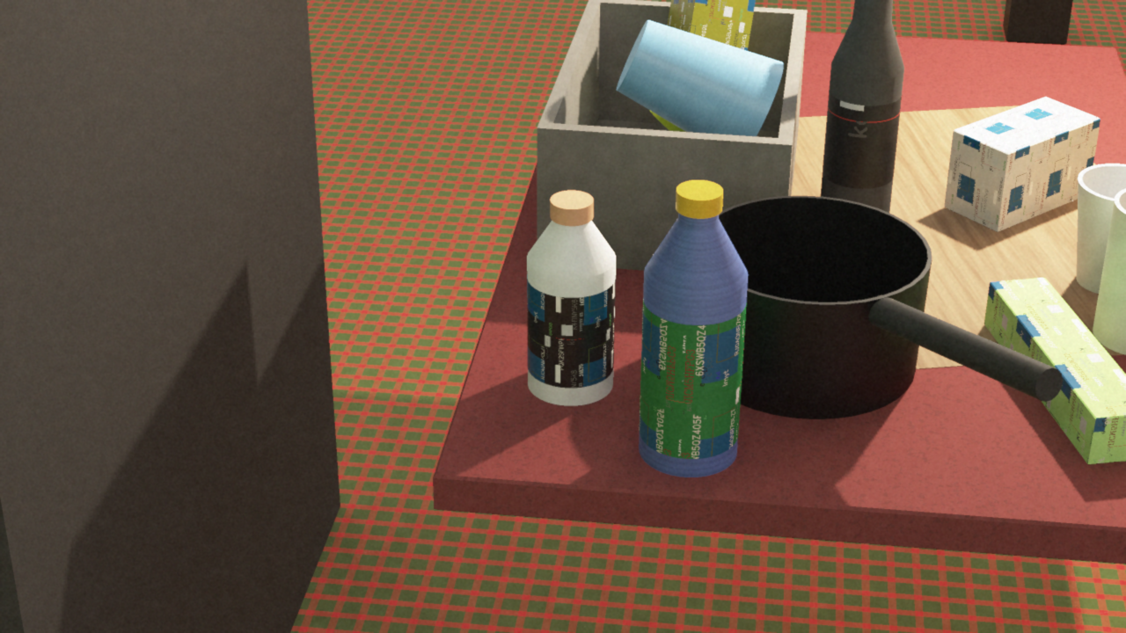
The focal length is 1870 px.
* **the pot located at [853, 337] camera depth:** 1.29 m
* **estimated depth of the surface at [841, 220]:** 1.42 m
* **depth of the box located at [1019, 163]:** 1.56 m
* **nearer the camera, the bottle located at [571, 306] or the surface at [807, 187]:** the bottle located at [571, 306]
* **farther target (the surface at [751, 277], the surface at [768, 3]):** the surface at [768, 3]
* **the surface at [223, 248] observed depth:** 1.80 m
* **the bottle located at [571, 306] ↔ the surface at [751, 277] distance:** 0.20 m
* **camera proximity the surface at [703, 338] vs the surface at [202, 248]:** the surface at [703, 338]
